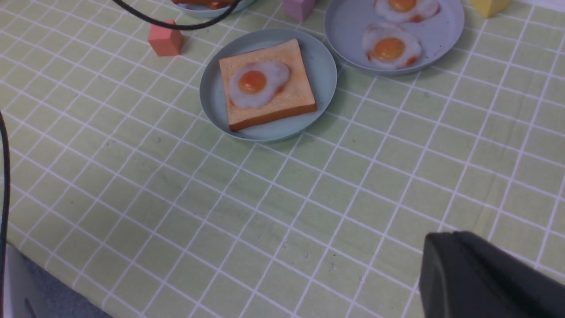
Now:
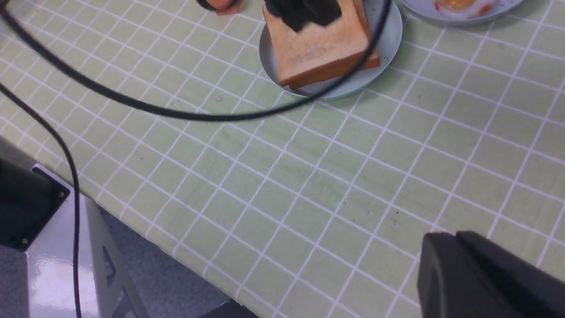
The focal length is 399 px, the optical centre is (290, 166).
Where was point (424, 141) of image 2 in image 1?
[359, 184]
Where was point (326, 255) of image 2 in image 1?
[264, 301]
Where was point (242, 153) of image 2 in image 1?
[179, 195]
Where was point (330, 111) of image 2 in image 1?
[270, 154]
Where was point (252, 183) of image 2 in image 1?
[190, 227]
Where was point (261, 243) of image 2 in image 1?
[197, 292]
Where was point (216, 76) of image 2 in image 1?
[155, 117]
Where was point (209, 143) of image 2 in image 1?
[145, 185]
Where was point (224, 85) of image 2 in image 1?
[162, 126]
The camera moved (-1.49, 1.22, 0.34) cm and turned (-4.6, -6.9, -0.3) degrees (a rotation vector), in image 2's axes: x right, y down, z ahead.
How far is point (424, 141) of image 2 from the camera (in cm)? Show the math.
In image 1: (359, 184)
Lens distortion: small
With the camera's turn undone = (359, 184) rotated by (4.6, 6.9, 0.3) degrees = (410, 152)
Shift in x = 410 − 424 = -14 px
Pixels from centre = 410 − 290 = 120 px
Depth = (focal length × move right − pixels from centre × move ahead) ÷ shift = (399 × (-1.49) − 120 × 0.34) ÷ (-14) = (-594.51 − 40.8) ÷ (-14) = -635.31 ÷ (-14) = 45.4 cm
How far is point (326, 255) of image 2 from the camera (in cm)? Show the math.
In image 1: (264, 301)
Lens distortion: small
With the camera's turn undone = (264, 301) rotated by (4.6, 6.9, 0.3) degrees = (312, 266)
Shift in x = 312 − 326 = -14 px
Pixels from centre = 312 − 290 = 22 px
Depth = (focal length × move right − pixels from centre × move ahead) ÷ shift = (399 × (-1.49) − 22 × 0.34) ÷ (-14) = (-594.51 − 7.48) ÷ (-14) = -601.99 ÷ (-14) = 43.0 cm
